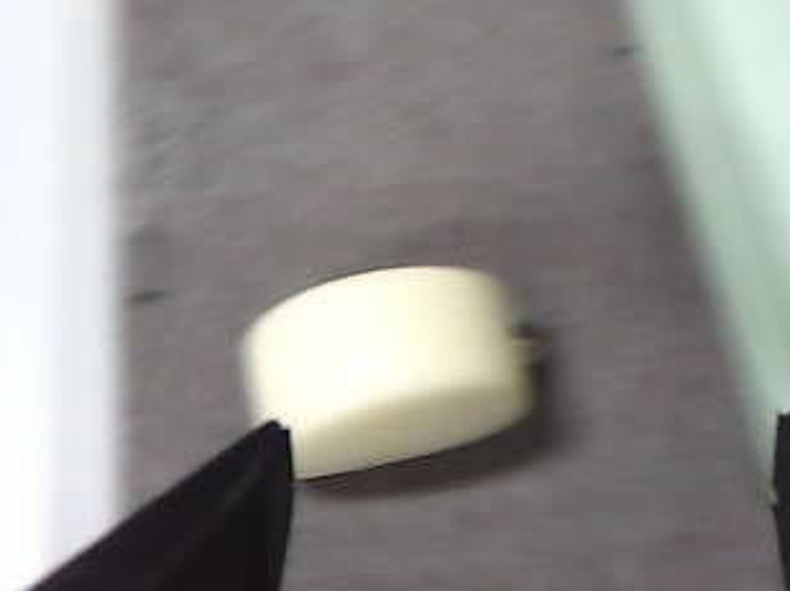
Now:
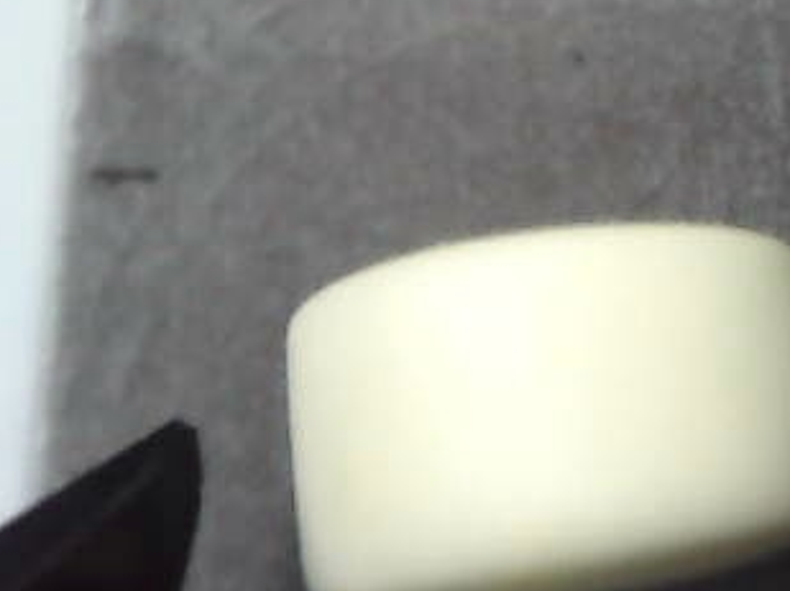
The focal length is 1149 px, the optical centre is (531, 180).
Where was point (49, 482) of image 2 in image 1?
[126, 452]
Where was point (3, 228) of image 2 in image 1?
[87, 331]
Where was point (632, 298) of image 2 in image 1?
[408, 291]
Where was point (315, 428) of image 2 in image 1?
[270, 370]
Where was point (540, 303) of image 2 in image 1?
[367, 296]
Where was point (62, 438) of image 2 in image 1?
[130, 430]
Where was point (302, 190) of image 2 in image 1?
[247, 293]
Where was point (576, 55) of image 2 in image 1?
[387, 210]
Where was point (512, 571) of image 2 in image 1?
[364, 409]
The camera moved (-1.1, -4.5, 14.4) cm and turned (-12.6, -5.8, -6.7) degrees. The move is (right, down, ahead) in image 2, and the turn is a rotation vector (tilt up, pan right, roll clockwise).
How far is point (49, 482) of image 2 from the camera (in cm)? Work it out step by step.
In image 1: (126, 452)
Lens distortion: small
With the camera's turn undone = (126, 452) rotated by (12.6, 5.8, 6.7) degrees = (247, 151)
Disparity in y = 151 − 482 = -331 px
Pixels from centre = 151 − 180 = -29 px
Depth = (focal length × move down − pixels from centre × move ahead) / disparity = (1149 × (-4.5) − (-29) × 14.4) / (-331) = (-5170.5 − (-417.6)) / (-331) = -4752.9 / (-331) = 14.4 cm
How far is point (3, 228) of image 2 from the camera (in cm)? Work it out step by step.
In image 1: (87, 331)
Lens distortion: small
With the camera's turn undone = (87, 331) rotated by (12.6, 5.8, 6.7) degrees = (217, 32)
Disparity in x = 217 − 3 = 214 px
Pixels from centre = 217 − 531 = -314 px
Depth = (focal length × move right − pixels from centre × move ahead) / disparity = (1149 × (-1.1) − (-314) × 14.4) / 214 = (-1263.9 − (-4521.6)) / 214 = 3257.7 / 214 = 15.2 cm
